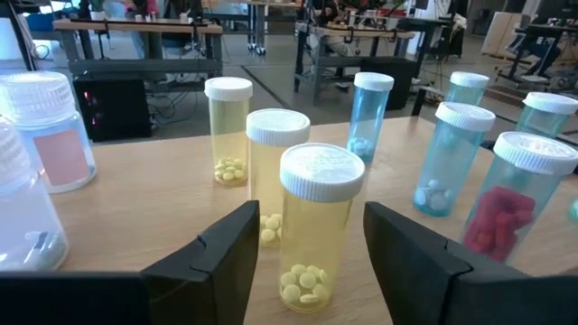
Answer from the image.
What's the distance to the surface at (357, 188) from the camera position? Roughly 3.4 inches.
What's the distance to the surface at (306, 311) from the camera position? Roughly 4.5 inches.
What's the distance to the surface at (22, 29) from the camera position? Roughly 113.4 inches.
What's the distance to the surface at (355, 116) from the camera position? Roughly 8.6 inches.
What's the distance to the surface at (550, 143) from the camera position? Roughly 4.8 inches.
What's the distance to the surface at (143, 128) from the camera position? Roughly 101.2 inches.
